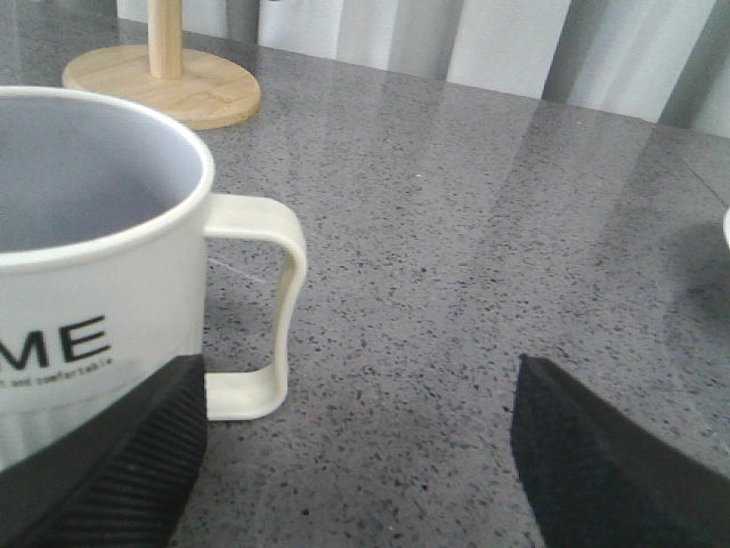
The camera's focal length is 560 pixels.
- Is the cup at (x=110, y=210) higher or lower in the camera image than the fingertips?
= higher
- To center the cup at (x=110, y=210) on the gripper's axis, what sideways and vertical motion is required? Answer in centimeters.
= left 8.1 and up 2.4
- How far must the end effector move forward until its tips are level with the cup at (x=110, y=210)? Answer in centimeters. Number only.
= 7.3
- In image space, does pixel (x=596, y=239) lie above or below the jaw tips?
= above
